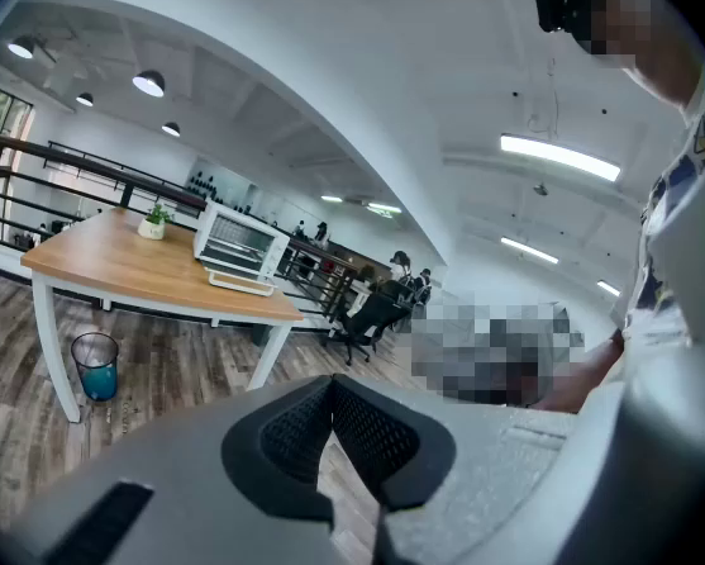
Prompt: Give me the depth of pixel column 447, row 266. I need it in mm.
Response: around 5037 mm

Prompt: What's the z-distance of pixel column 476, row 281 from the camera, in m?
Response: around 4.57 m

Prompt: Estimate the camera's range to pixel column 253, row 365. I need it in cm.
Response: around 136 cm

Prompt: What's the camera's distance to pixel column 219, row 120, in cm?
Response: around 337 cm

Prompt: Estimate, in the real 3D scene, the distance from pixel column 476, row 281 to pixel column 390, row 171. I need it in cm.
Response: around 378 cm

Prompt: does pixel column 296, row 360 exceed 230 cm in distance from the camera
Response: no

